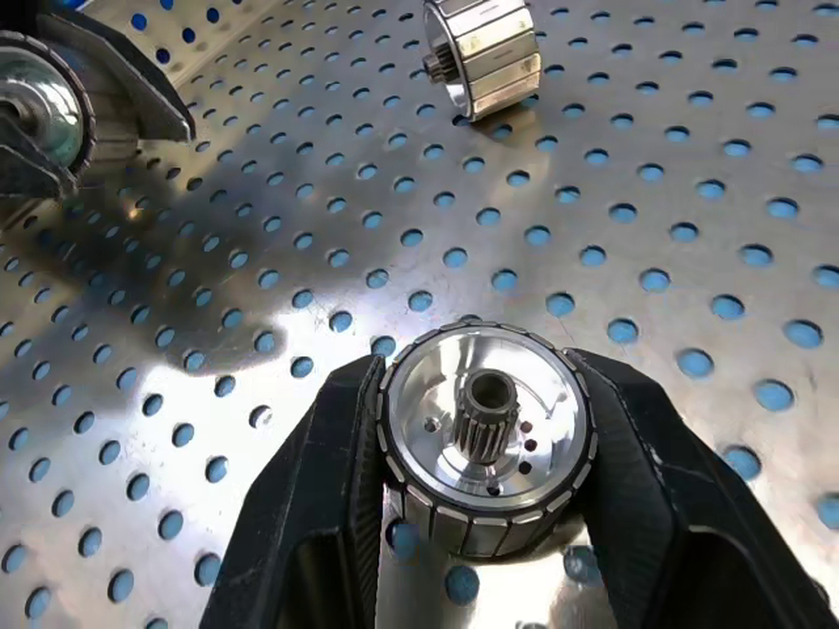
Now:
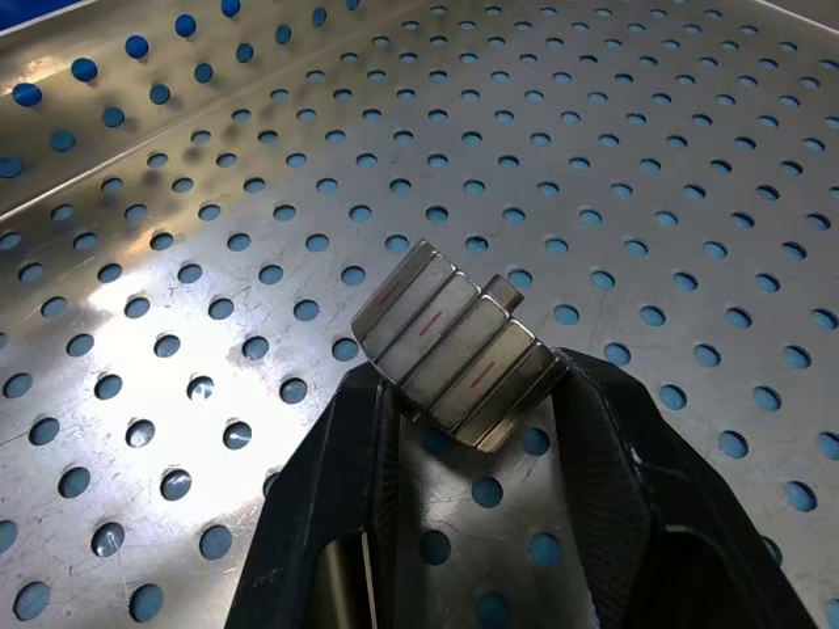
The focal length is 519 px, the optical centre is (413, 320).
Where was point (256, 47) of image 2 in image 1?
out of view
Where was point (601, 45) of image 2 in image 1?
out of view
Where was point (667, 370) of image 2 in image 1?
[567, 23]
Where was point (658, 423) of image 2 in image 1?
on the gripper
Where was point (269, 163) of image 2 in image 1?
[298, 26]
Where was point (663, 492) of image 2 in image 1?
on the gripper
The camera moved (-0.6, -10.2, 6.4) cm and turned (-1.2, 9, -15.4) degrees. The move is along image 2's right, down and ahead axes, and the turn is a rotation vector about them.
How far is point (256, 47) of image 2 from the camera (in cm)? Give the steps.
In image 1: out of view, so can't triangulate
Estimated depth ≈ 16.5 cm
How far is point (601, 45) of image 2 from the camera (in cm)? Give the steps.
In image 1: out of view, so can't triangulate
Estimated depth ≈ 17.9 cm
